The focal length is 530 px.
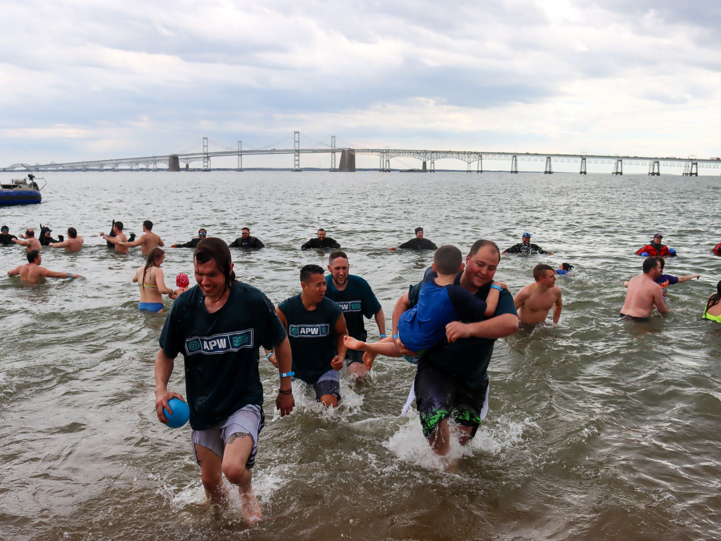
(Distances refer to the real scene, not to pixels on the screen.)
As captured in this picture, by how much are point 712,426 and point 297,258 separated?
1461 cm

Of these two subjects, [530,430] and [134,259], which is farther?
[134,259]

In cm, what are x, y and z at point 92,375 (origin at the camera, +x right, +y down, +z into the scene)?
(-384, 150, 770)

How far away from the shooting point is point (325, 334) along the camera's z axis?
588 cm

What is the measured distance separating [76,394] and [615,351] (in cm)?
810

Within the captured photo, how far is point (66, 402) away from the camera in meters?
6.76

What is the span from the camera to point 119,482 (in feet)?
16.3

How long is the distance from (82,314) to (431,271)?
8.90 m

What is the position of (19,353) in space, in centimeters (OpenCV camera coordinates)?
(-538, 132, 848)

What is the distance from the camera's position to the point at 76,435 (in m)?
5.87

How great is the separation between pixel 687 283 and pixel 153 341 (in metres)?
13.3

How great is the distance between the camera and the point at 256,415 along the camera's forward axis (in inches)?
153

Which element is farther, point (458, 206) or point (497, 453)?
point (458, 206)

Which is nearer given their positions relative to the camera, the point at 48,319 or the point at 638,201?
the point at 48,319

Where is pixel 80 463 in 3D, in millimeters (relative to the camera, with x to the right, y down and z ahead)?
(-2753, 1903, 5289)

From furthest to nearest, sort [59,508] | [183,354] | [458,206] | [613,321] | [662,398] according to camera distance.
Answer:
[458,206] > [613,321] > [662,398] > [59,508] > [183,354]

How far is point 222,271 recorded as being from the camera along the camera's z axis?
3.55m

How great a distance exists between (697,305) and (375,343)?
33.8ft

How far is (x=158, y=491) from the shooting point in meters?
4.81

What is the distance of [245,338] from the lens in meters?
3.74

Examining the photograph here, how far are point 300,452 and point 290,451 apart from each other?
0.11 m

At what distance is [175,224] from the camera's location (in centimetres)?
3211

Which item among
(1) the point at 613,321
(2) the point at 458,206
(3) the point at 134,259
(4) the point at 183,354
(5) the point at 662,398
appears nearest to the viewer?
(4) the point at 183,354
